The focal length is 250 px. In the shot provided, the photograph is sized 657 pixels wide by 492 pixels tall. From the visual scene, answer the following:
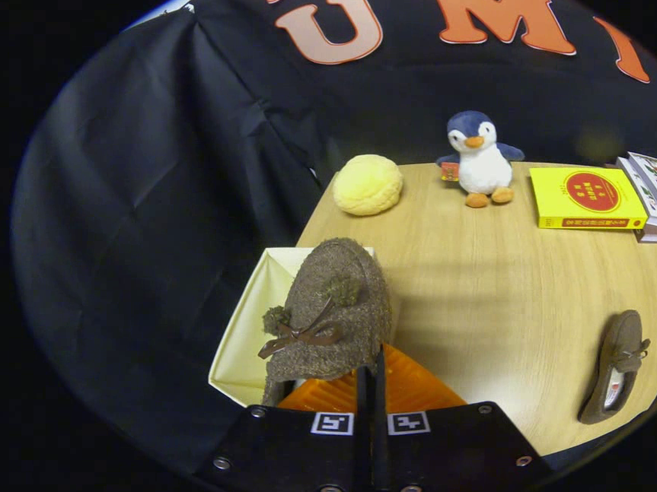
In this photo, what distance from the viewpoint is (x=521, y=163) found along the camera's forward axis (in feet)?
1.547

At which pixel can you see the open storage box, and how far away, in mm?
(240, 334), 373 mm

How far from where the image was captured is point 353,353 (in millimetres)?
114

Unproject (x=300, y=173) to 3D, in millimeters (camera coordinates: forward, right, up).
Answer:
(1063, -133, 364)

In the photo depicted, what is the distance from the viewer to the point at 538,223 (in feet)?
1.180

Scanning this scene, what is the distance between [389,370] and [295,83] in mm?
986

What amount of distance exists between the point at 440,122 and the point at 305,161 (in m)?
0.607

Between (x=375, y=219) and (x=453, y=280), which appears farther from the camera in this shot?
(x=375, y=219)

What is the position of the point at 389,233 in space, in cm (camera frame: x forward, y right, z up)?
(53.8, 13.3, 3.1)

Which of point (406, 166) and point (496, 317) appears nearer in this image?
point (496, 317)

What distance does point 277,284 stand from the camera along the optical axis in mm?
447

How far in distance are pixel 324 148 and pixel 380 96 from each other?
0.382 m

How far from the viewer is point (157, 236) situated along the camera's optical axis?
2.142 ft

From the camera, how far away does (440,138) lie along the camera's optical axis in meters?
0.671

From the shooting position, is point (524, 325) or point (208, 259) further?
point (208, 259)

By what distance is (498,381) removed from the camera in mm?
252

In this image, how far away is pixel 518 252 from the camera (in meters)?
0.362

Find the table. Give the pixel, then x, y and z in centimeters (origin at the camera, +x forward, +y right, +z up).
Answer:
(499, 296), at (33.7, 28.0, -10.0)

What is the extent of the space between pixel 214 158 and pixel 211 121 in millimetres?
176
